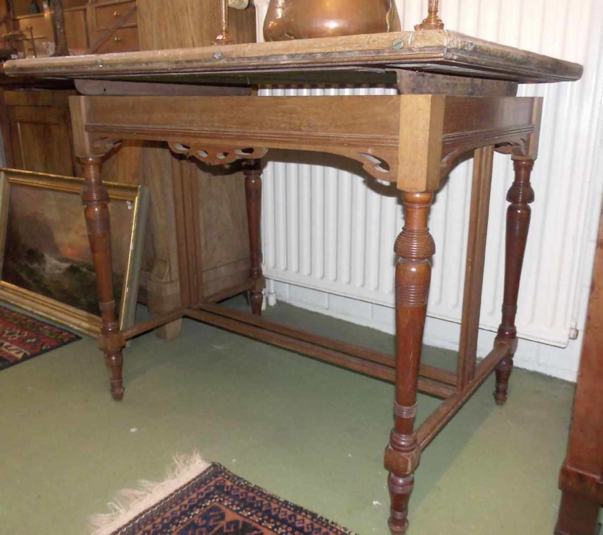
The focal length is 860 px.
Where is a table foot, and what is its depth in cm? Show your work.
Position in the image: (513, 266)
Opposite edges: (501, 403), (523, 159)
Size in pixels = √((523 - 501)² + (403 - 159)²) = 245 px
Real size ≈ 56.2 cm
Distance from the camera = focal length · real size / size in pixels = 860 · 56.2 / 245 = 197.3 cm
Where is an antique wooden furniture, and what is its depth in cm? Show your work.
Position in the image: (348, 127)
Opposite edges: (10, 64), (521, 262)
Size in pixels = √((521 - 10)² + (262 - 64)²) = 548 px
Real size ≈ 103.0 cm
Distance from the camera = focal length · real size / size in pixels = 860 · 103.0 / 548 = 161.6 cm
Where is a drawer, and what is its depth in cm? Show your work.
Position in the image: (120, 41)
Opposite edges: (96, 51), (137, 34)
Size in pixels = √((137 - 96)² + (51 - 34)²) = 44 px
Real size ≈ 14.3 cm
Distance from the camera = focal length · real size / size in pixels = 860 · 14.3 / 44 = 279.5 cm
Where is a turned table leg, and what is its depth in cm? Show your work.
Position in the image: (409, 351)
Opposite edges: (397, 532), (419, 194)
Size in pixels = √((419 - 397)² + (532 - 194)²) = 339 px
Real size ≈ 60.8 cm
Distance from the camera = focal length · real size / size in pixels = 860 · 60.8 / 339 = 154.2 cm
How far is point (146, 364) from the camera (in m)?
2.307
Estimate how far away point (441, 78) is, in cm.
149.8
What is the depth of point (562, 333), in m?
2.067
